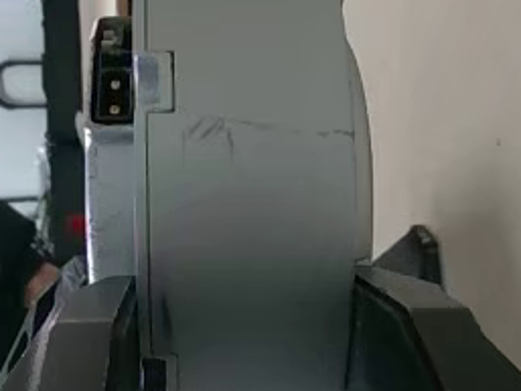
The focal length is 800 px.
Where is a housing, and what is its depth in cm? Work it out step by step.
Pixel: (244, 193)
Edges: (138, 199), (371, 199)
Size in the image = 371 − 138 = 233 px
Real size ≈ 2.7 cm
Distance from the camera = focal length × real size / size in the image = 800 × 2.7 / 233 = 9.3 cm
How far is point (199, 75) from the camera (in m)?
0.096
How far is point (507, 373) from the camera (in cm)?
7.1
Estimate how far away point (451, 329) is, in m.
0.077
